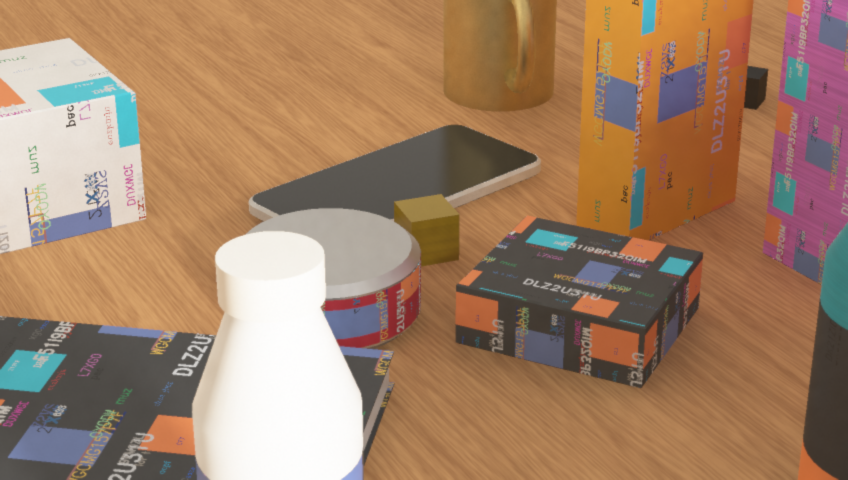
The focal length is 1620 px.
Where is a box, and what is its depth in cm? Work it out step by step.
Location: (579, 300)
Edges: (465, 276), (687, 323)
Apparent size = sqrt((687 - 465)^2 + (323 - 276)^2) = 227 px
Actual size ≈ 10.2 cm
Distance from the camera = focal length * actual size / apparent size = 1620 * 10.2 / 227 = 72.8 cm
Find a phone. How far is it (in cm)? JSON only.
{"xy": [406, 175], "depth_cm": 85.7}
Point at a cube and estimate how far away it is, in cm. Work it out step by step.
Location: (431, 227)
Edges: (423, 197), (434, 263)
Apparent size = sqrt((434 - 423)^2 + (263 - 197)^2) = 67 px
Actual size ≈ 3.3 cm
Distance from the camera = focal length * actual size / apparent size = 1620 * 3.3 / 67 = 79.8 cm
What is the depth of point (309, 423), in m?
0.449
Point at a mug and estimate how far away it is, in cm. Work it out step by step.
Location: (499, 53)
Edges: (444, 54), (554, 56)
Apparent size = sqrt((554 - 444)^2 + (56 - 54)^2) = 110 px
Actual size ≈ 6.5 cm
Distance from the camera = focal length * actual size / apparent size = 1620 * 6.5 / 110 = 95.7 cm
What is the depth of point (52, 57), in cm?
84.0
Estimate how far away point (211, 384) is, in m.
0.454
